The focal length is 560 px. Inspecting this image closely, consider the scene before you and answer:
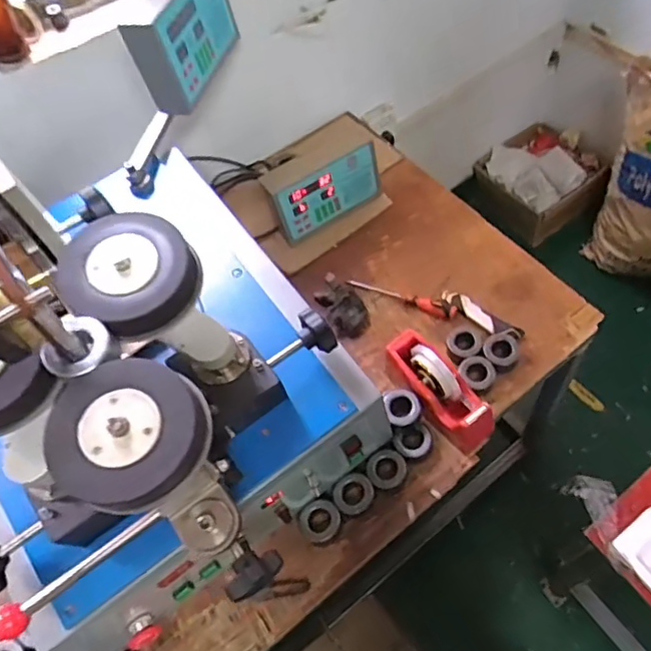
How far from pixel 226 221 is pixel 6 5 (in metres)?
0.434

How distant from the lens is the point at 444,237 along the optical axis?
1.079 meters

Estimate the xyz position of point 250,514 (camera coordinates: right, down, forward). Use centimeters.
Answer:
(-10.5, 27.6, 83.7)

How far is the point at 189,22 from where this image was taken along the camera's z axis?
2.906 ft

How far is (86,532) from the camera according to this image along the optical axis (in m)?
0.694

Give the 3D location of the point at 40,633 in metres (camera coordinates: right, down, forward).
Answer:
(-0.322, 0.353, 0.685)

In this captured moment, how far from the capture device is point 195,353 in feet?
2.211

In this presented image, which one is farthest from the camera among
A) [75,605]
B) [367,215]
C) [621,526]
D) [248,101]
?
[248,101]

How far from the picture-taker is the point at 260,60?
47.04 inches

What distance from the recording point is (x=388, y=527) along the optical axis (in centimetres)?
83.9

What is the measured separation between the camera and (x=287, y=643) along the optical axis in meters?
1.295

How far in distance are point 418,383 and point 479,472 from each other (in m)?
0.753

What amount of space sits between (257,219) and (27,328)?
2.169 feet

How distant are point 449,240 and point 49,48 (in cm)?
74.0

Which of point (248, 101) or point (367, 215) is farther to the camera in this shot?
point (248, 101)

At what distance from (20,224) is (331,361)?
0.413 m

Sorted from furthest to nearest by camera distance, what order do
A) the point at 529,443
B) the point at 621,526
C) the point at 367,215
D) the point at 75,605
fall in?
1. the point at 529,443
2. the point at 367,215
3. the point at 621,526
4. the point at 75,605

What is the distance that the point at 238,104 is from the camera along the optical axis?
1.266m

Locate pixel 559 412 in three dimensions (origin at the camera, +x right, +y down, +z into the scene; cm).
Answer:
(64.7, 24.0, 148.1)

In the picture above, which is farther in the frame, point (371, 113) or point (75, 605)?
point (371, 113)

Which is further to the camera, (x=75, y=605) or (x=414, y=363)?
(x=414, y=363)

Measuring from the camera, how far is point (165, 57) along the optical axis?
85.1 cm

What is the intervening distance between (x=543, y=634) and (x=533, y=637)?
0.024 m
